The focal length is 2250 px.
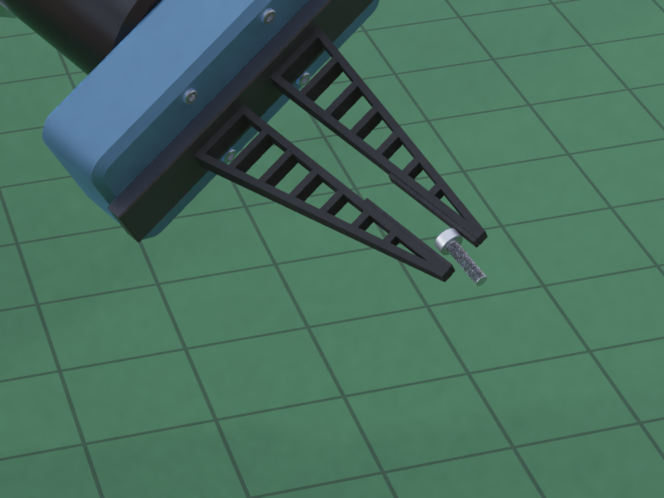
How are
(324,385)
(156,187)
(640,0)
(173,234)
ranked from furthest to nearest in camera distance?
1. (640,0)
2. (173,234)
3. (324,385)
4. (156,187)

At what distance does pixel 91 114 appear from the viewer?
0.67 m

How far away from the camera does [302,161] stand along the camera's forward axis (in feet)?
2.20

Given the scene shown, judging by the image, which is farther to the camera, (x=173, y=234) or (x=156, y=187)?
(x=173, y=234)

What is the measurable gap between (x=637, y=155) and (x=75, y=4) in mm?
411

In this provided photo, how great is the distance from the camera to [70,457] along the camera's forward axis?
84.9cm

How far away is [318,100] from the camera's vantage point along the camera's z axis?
3.582 feet

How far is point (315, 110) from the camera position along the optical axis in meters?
0.68

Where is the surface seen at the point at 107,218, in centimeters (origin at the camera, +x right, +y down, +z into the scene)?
(-10.0, -1.3, 99.9)

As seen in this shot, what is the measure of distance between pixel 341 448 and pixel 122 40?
0.744 feet

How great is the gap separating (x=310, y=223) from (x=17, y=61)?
0.22 metres

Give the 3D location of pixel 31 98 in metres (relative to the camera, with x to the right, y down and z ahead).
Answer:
(-0.146, -0.074, 1.099)

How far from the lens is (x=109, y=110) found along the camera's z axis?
669 mm

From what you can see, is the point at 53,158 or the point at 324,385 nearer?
the point at 324,385

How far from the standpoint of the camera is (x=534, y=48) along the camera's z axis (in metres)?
1.14

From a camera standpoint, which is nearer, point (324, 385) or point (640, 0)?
point (324, 385)

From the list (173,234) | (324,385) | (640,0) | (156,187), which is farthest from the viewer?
(640,0)

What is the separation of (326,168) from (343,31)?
33.6 cm

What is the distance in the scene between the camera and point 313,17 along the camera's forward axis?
684 mm

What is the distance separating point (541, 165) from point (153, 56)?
39.1 centimetres

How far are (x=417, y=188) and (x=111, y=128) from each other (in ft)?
0.30

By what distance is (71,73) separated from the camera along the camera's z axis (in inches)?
44.16

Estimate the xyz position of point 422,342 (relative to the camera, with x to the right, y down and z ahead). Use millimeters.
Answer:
(37, 38, 911)
